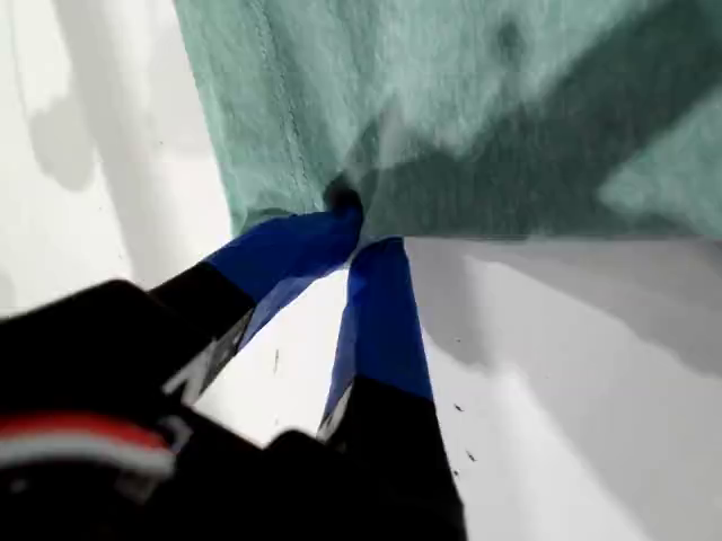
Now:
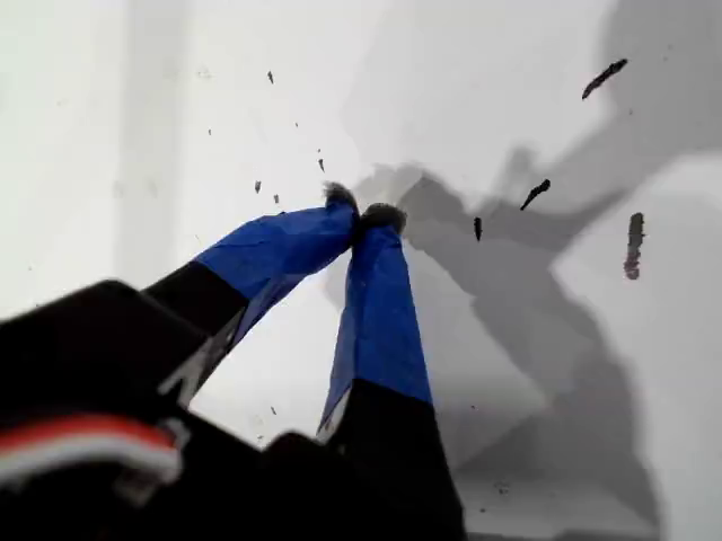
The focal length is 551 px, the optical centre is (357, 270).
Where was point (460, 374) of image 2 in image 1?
out of view
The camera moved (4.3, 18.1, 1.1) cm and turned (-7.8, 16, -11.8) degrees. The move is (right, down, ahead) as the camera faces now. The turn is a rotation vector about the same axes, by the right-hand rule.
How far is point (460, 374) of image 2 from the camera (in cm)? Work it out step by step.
Match in image 1: out of view, so can't triangulate
Estimated depth ≈ 18.3 cm
